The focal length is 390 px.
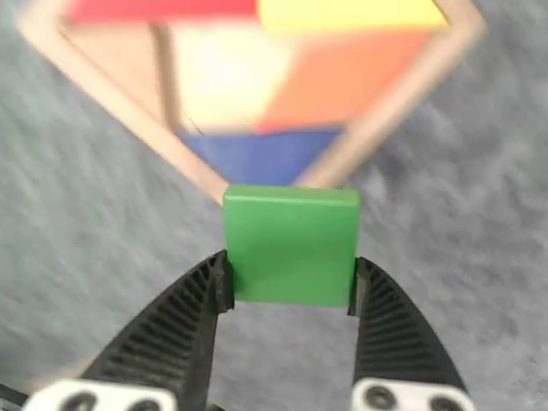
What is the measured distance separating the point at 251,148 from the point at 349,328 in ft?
0.35

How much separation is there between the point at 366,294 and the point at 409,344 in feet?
0.07

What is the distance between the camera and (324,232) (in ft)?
0.39

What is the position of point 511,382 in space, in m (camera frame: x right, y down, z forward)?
(0.133, 0.099, 0.215)

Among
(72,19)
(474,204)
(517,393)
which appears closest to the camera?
(72,19)

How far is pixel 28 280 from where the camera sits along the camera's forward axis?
0.610 feet

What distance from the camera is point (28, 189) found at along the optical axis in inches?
6.73

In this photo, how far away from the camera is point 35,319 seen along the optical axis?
19.2cm

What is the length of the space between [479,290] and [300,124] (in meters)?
0.12

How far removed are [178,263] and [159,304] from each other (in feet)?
0.28

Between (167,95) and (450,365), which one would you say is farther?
(167,95)

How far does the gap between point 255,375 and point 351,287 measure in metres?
0.11

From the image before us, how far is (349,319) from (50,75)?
17.3 centimetres

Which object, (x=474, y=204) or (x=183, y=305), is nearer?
(x=183, y=305)

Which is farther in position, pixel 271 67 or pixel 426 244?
pixel 426 244

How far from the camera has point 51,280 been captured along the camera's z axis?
7.33 inches

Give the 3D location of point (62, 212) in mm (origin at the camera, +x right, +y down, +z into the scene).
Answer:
(-94, 3, 175)

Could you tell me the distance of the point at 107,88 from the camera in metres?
0.16

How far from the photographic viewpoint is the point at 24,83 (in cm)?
15.7

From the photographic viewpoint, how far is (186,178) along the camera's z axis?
17.1 cm

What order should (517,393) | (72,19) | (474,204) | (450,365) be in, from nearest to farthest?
(450,365)
(72,19)
(474,204)
(517,393)

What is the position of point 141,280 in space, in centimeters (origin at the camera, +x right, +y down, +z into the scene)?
(-6.3, 3.6, 18.7)

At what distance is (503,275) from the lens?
0.627ft
